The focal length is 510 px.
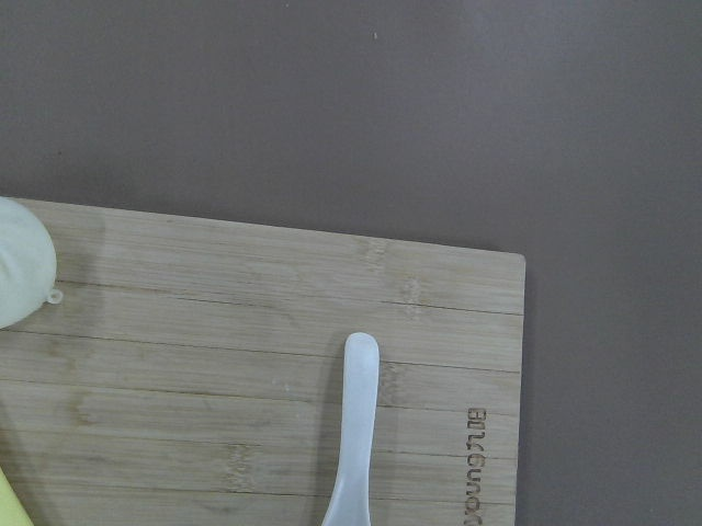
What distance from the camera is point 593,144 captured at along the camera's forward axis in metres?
0.309

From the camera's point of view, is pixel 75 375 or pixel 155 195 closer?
pixel 75 375

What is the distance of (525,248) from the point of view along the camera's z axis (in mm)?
295

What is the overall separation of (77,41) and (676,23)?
36.4cm

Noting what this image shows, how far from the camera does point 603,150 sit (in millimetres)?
310

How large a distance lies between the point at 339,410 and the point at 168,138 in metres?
0.168

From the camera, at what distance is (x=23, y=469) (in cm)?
23.1

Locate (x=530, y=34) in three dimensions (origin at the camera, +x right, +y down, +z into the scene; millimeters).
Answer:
(110, -142, 313)

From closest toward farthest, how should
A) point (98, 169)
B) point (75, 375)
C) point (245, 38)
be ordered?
1. point (75, 375)
2. point (98, 169)
3. point (245, 38)

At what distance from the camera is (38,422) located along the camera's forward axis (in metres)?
0.235

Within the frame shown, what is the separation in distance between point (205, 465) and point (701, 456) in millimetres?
276

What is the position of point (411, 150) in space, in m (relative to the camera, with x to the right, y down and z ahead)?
(0.034, -0.066, 0.292)

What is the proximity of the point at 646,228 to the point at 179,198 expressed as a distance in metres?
0.271

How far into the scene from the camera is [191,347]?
25.0 centimetres

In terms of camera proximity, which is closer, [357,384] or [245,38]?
[357,384]

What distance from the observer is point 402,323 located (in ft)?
0.878

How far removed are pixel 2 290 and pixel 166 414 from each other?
0.089m

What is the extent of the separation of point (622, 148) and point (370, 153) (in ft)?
0.516

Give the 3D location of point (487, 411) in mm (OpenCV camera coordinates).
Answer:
(72, 77, 268)

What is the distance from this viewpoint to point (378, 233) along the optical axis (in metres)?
0.283

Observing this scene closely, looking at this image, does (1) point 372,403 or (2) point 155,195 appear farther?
(2) point 155,195

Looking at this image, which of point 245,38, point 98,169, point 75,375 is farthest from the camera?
point 245,38

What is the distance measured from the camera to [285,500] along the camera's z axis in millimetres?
248
